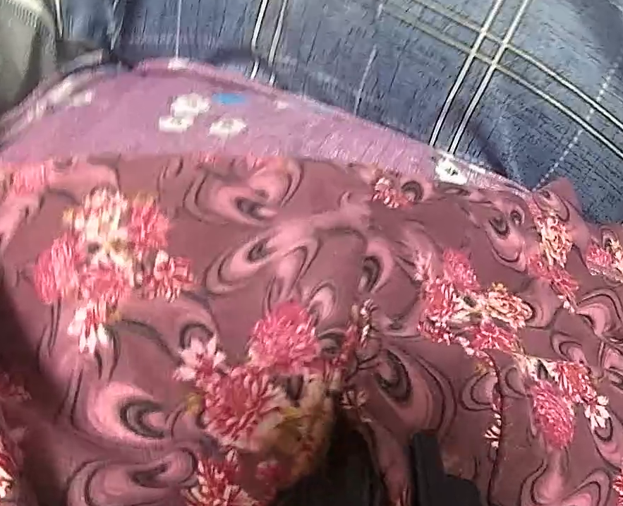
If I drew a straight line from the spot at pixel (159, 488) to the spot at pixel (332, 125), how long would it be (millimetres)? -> The spot at pixel (159, 488) and the spot at pixel (332, 125) sit about 210 mm from each other.
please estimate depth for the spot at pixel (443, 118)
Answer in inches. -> The depth of the spot at pixel (443, 118) is 10.3 in.
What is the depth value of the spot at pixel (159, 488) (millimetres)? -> Measured from the camera, the spot at pixel (159, 488) is 94 mm away.
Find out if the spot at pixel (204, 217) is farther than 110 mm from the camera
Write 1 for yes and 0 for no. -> 1
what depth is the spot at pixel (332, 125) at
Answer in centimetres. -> Looking through the camera, the spot at pixel (332, 125) is about 24.9 cm away.
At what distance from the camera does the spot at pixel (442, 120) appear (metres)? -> The estimated depth of the spot at pixel (442, 120) from the camera is 0.263 m.
